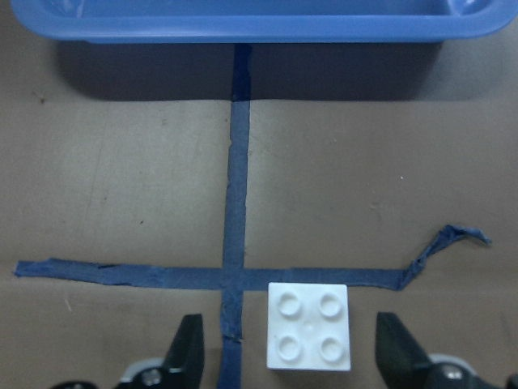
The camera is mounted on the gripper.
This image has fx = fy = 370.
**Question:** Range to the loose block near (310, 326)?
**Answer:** About 15.0 cm.

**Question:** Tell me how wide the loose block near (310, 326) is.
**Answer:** Just about 3.2 cm.

